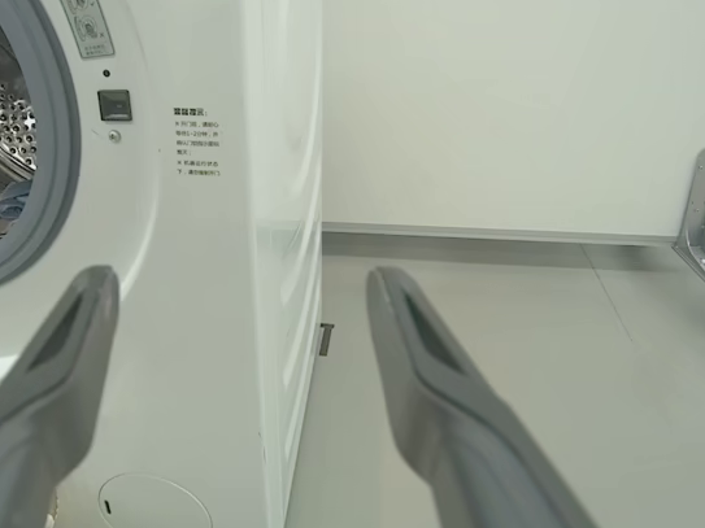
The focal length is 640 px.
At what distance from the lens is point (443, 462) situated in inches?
3.26

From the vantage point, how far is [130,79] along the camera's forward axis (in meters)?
0.41

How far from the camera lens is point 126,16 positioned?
38.6cm

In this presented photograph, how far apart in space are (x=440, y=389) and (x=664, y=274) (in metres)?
1.25

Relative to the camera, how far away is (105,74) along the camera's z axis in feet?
1.33

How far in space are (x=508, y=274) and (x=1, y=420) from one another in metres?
1.18

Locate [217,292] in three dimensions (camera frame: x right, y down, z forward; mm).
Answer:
(-98, 20, 458)

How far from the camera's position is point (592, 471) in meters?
0.80

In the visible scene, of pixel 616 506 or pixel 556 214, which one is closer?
pixel 616 506

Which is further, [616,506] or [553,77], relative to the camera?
[553,77]

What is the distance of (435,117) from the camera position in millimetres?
1076

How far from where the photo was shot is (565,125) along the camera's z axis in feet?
3.54

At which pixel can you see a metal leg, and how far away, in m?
(695,228), 1.151 m

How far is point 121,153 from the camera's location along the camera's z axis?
430 millimetres

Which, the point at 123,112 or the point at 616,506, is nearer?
the point at 123,112

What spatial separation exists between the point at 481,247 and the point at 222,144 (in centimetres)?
95.4

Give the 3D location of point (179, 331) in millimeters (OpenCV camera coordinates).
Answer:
(-132, 52, 475)

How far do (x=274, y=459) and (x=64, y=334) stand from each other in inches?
19.99
